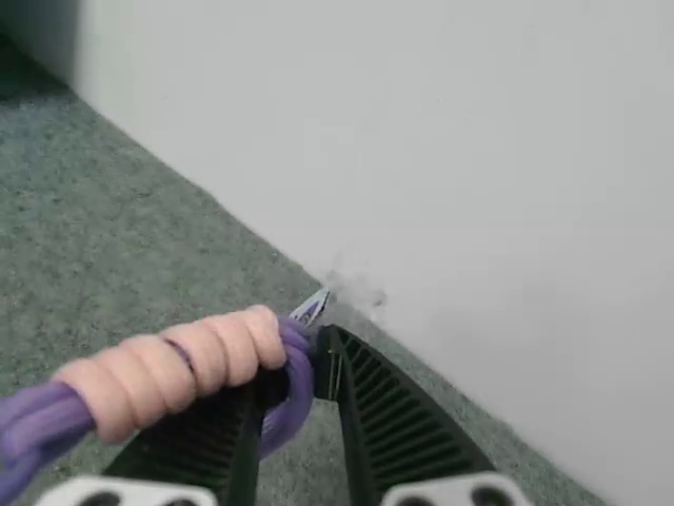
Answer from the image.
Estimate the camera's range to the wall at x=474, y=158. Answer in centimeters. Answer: Roughly 26.9 cm
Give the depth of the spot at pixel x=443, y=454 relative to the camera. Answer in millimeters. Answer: Roughly 83 mm
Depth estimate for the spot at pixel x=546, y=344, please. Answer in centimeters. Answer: Roughly 31.6 cm
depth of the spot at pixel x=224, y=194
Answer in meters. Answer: Roughly 0.365 m
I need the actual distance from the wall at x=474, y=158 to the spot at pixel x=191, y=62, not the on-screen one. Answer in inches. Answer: Roughly 7.7 in
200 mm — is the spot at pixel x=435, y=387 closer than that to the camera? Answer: No
